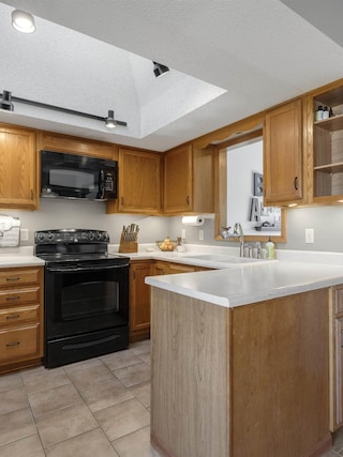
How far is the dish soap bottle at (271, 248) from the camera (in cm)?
266.2
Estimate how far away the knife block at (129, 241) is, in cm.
372.3
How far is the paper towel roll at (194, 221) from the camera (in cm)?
350.2
